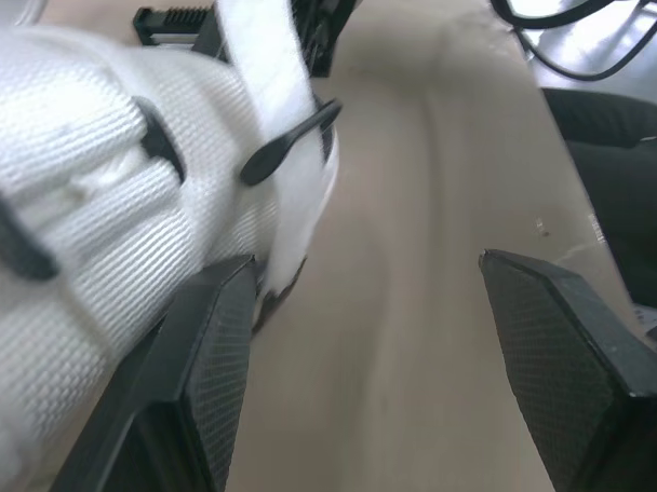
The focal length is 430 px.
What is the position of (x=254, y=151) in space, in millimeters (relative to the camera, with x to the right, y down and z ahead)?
(-16, -21, 93)

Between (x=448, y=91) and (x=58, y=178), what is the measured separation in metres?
0.236

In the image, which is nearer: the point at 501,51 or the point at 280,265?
the point at 280,265

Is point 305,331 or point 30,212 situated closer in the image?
point 30,212

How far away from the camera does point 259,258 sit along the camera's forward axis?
10.9 centimetres

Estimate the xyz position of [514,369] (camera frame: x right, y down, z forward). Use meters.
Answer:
(0.037, 0.025, 0.084)

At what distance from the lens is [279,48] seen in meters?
0.098

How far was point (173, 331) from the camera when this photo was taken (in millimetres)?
69

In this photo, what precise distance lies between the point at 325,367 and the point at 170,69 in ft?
0.301

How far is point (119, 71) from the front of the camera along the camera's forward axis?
77 mm

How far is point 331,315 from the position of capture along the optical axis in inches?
5.67

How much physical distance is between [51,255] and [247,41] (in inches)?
2.37

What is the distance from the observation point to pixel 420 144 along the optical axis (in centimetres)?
21.4

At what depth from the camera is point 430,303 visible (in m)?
0.154

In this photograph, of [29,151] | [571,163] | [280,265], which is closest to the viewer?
[29,151]

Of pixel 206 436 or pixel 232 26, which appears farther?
pixel 232 26

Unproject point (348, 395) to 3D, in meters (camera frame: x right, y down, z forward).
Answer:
(0.006, 0.045, 0.127)

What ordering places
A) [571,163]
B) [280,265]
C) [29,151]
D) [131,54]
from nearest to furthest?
[29,151], [131,54], [280,265], [571,163]

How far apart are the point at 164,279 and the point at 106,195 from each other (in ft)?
0.056

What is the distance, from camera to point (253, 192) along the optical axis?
0.097 m

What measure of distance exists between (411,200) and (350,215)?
0.031 m

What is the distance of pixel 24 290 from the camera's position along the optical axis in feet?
0.202

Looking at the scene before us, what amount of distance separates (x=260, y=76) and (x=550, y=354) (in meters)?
0.081
